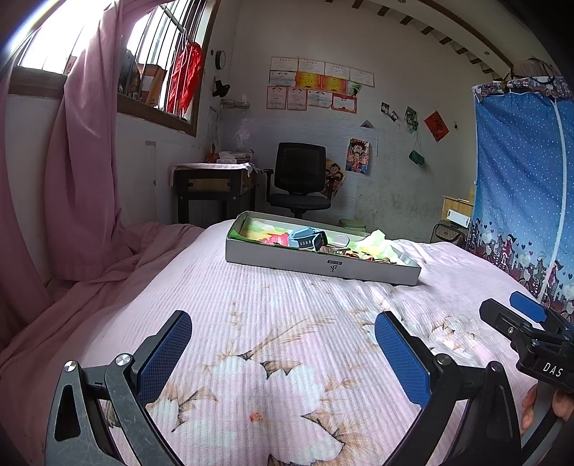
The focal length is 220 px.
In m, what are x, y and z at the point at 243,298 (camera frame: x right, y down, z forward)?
(-0.044, 0.053, 0.236)

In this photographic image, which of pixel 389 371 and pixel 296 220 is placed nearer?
pixel 389 371

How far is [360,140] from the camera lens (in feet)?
6.772

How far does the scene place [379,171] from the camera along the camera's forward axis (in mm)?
2185

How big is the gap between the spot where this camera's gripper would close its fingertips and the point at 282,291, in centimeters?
13.1

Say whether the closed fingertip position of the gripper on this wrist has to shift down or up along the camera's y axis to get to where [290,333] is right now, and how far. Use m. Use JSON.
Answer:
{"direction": "down", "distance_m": 0.039}

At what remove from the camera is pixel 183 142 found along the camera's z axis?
112.4 cm

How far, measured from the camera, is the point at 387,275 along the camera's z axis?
348 millimetres

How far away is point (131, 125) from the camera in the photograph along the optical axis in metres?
0.594

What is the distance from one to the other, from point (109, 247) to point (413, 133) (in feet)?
9.447

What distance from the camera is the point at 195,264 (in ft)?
1.035

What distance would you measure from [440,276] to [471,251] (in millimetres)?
1188

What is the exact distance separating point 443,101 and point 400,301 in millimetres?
3215

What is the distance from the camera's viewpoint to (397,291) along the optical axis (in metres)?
0.333

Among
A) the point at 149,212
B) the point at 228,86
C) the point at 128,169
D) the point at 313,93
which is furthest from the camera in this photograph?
the point at 313,93

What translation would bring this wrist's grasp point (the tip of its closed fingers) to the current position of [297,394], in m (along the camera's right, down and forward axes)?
(0.010, 0.063, -0.004)

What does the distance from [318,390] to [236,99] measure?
2.448m

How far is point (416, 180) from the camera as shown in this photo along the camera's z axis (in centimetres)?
220.9

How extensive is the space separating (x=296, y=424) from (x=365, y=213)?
2.474 m

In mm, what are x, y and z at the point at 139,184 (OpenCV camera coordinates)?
(-595, -272, 743)

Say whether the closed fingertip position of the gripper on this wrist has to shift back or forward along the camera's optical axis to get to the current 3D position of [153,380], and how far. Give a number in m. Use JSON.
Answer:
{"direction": "back", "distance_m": 0.069}

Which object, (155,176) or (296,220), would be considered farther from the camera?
(155,176)

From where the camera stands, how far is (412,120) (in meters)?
1.953

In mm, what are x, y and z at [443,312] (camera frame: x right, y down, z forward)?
(247, 96, 266)

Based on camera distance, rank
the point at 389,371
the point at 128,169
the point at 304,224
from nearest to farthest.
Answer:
1. the point at 389,371
2. the point at 304,224
3. the point at 128,169

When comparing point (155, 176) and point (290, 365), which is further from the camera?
point (155, 176)

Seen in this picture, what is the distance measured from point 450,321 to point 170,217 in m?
1.214
